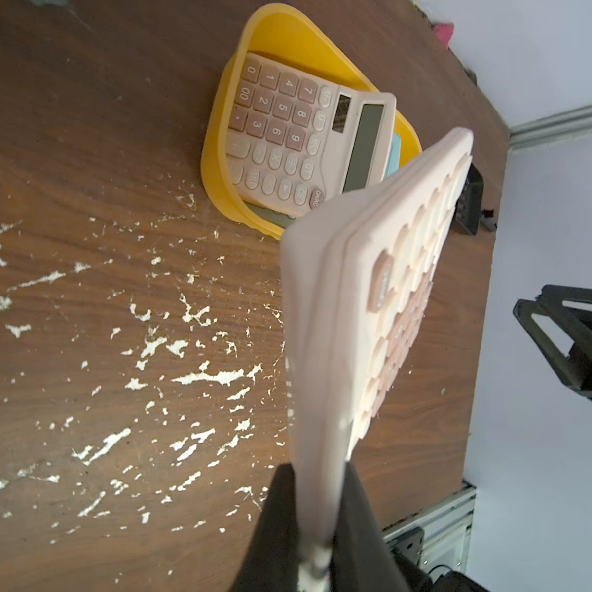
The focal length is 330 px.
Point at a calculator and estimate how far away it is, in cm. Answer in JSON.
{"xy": [311, 130], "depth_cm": 28.8}
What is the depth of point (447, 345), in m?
0.60
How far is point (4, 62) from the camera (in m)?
0.20
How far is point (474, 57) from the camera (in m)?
0.56
